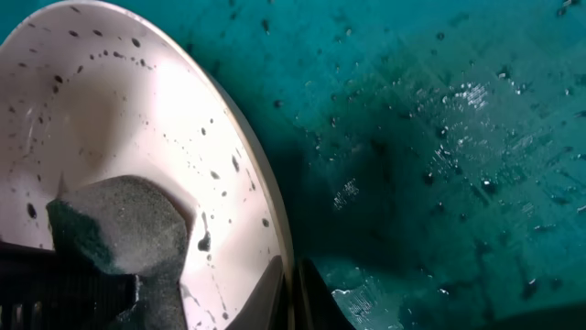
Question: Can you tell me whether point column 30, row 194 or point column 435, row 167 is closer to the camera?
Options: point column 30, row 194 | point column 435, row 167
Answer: point column 435, row 167

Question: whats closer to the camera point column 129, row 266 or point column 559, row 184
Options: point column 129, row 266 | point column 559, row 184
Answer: point column 559, row 184

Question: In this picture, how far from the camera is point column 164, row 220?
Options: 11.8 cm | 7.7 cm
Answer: 11.8 cm

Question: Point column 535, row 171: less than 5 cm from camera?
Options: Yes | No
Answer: No

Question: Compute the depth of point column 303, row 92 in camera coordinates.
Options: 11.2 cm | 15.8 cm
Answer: 11.2 cm

